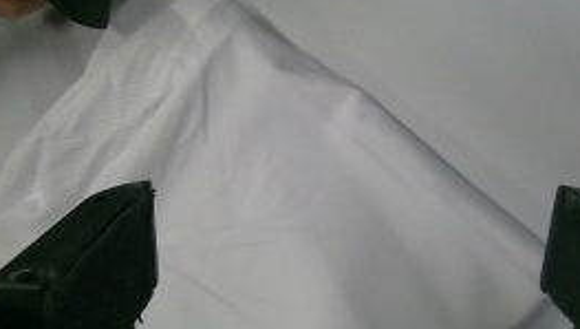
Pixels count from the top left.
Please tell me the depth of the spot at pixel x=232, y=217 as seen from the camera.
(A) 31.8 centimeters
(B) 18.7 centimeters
(B)
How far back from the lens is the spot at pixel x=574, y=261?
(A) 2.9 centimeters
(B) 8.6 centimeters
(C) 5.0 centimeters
(B)
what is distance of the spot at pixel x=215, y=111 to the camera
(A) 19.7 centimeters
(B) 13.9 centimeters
(A)
